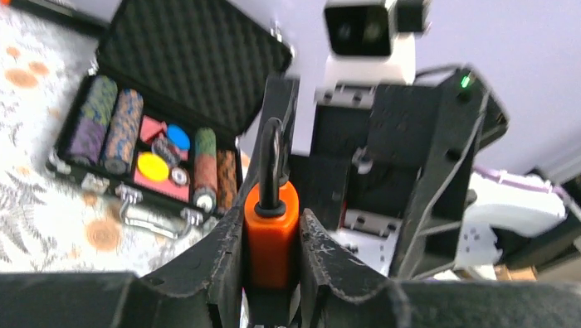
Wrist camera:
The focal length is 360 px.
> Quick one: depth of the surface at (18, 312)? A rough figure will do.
In camera coordinates, the surface at (18, 312) has a depth of 3 cm.
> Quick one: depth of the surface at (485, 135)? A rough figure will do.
In camera coordinates, the surface at (485, 135) has a depth of 28 cm.
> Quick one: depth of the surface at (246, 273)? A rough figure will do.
In camera coordinates, the surface at (246, 273) has a depth of 13 cm.
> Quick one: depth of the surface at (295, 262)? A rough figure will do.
In camera coordinates, the surface at (295, 262) has a depth of 13 cm.
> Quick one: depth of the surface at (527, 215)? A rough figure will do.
In camera coordinates, the surface at (527, 215) has a depth of 42 cm.
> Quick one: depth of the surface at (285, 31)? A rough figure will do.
In camera coordinates, the surface at (285, 31) has a depth of 68 cm.
